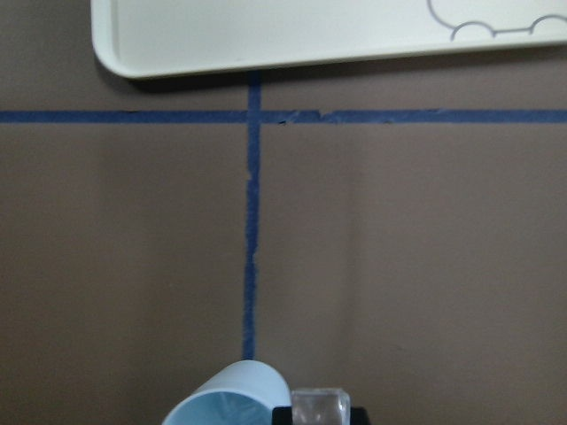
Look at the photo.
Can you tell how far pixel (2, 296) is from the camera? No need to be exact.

31cm from the camera.

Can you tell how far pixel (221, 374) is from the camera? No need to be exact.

26cm from the camera.

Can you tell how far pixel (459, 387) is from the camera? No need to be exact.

28cm from the camera.

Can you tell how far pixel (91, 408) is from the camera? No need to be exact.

30cm from the camera.

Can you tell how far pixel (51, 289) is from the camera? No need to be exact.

31cm from the camera.

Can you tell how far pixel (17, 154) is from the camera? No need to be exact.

32cm from the camera.

